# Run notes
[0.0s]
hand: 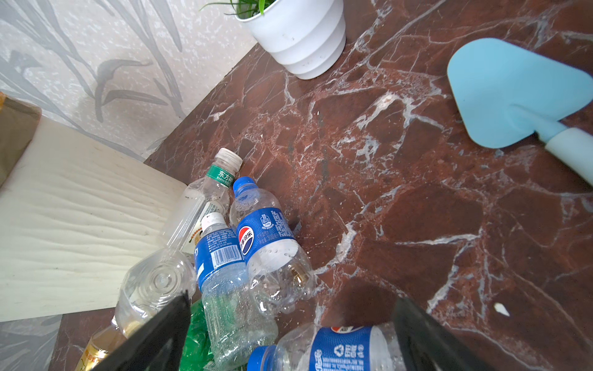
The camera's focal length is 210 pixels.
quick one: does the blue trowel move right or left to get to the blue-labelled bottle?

left

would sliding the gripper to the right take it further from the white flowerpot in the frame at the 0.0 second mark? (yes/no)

no

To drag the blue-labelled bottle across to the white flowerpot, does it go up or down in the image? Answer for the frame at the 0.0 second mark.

up

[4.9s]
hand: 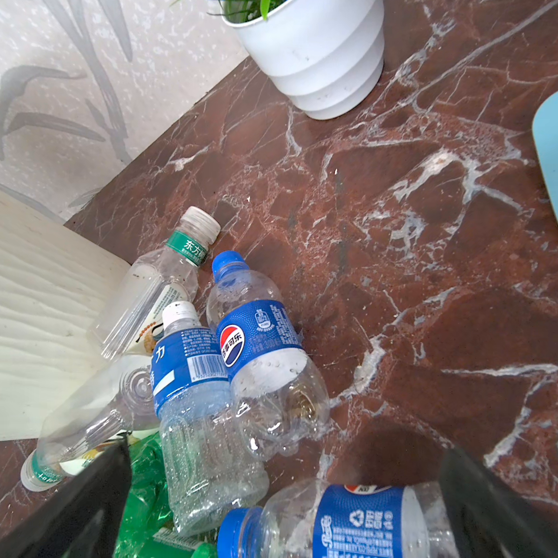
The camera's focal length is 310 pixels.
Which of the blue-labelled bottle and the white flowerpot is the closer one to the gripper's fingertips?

the blue-labelled bottle

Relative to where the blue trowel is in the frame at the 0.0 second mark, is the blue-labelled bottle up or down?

down

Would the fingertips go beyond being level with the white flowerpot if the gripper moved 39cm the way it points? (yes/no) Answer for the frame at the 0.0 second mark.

yes

